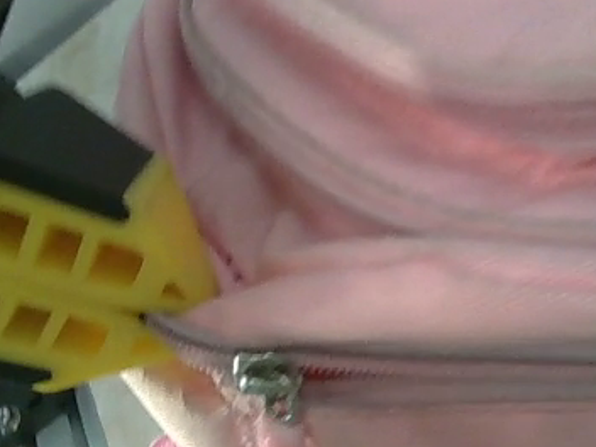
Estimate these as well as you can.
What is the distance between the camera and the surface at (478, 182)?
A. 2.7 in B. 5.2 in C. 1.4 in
B
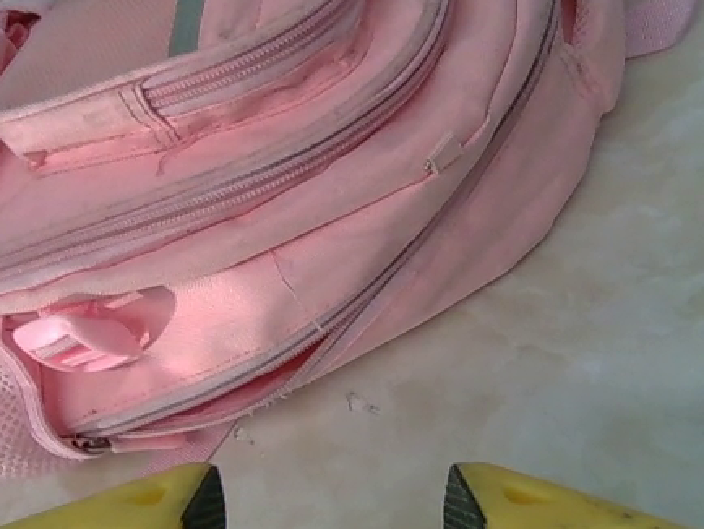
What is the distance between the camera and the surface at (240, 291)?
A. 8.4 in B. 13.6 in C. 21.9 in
A
